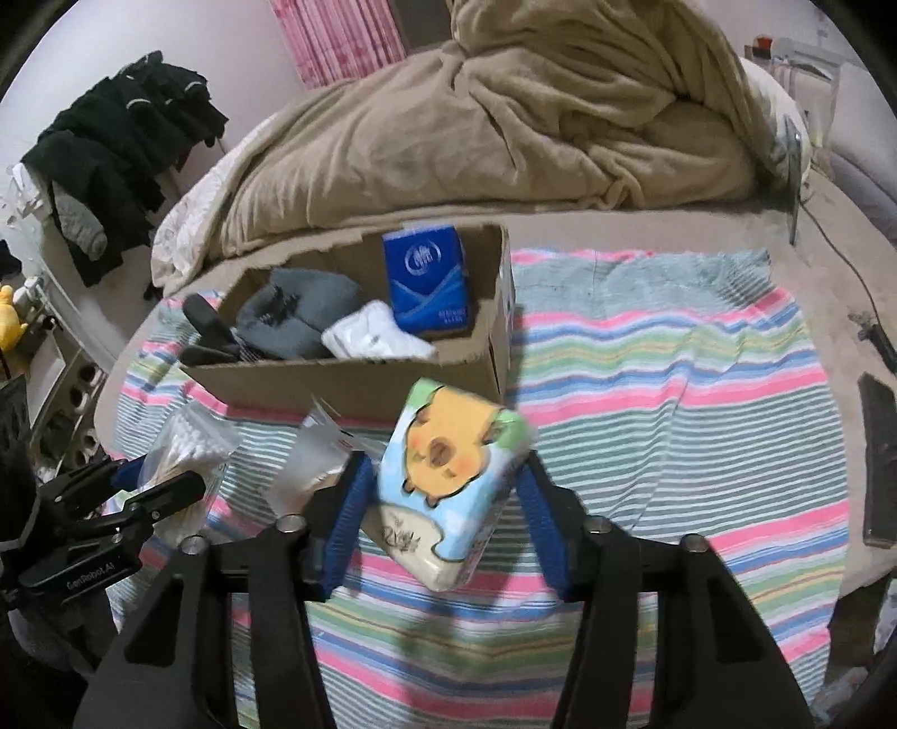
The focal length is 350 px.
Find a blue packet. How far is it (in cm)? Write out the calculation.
Location: (425, 259)
Endpoints: (420, 228), (433, 331)
Span in the image = √((433 − 420)² + (331 − 228)²) = 104 px
Actual span ≈ 7.3 cm
Distance from the camera = focal length × actual span / span in the image = 350 × 7.3 / 104 = 24.6 cm
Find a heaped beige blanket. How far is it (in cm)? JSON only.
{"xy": [549, 102], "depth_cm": 31.2}
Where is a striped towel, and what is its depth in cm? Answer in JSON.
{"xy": [671, 386], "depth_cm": 17.3}
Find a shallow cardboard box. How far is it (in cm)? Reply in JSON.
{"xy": [471, 360], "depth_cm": 15.3}
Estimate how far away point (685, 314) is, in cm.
21.8
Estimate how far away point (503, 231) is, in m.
0.215
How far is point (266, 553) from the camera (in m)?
0.062
